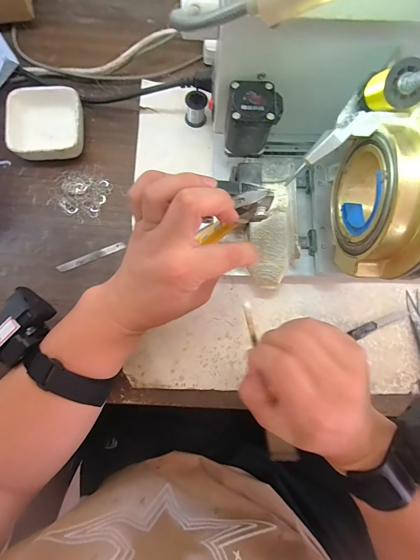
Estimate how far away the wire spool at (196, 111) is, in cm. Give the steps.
Endpoints: (196, 89), (196, 128)
Real size ≈ 4.7 cm
Apparent size = 128 - 89 = 39 px
Focal length ≈ 310 px
Depth = focal length × real size / apparent size = 310 × 4.7 / 39 = 37.4 cm
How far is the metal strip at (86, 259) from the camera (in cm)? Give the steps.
Endpoints: (57, 270), (125, 244)
Real size ≈ 8.6 cm
Apparent size = √((125 - 57)² + (270 - 244)²) = 73 px
Depth = focal length × real size / apparent size = 310 × 8.6 / 73 = 36.5 cm
